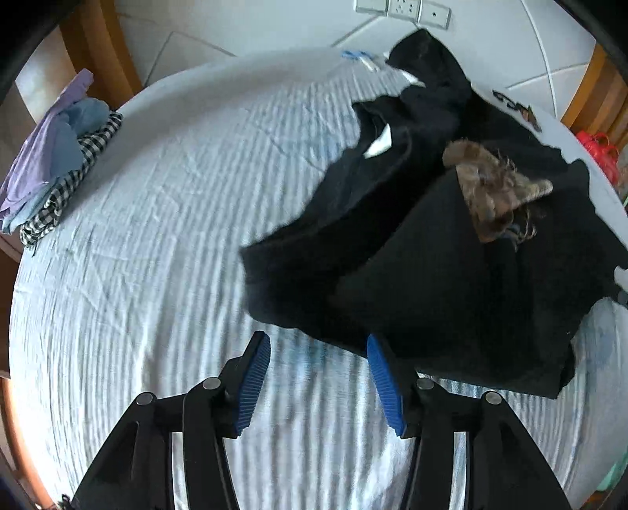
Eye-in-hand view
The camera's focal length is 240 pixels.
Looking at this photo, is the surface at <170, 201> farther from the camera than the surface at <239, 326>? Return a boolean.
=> True
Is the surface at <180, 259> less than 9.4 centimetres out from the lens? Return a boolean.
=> False
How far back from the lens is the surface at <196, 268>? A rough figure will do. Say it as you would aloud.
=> Fifteen centimetres.
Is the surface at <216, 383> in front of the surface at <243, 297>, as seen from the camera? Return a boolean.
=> True
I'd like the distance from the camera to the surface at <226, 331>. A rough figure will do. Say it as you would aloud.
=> Fourteen centimetres.
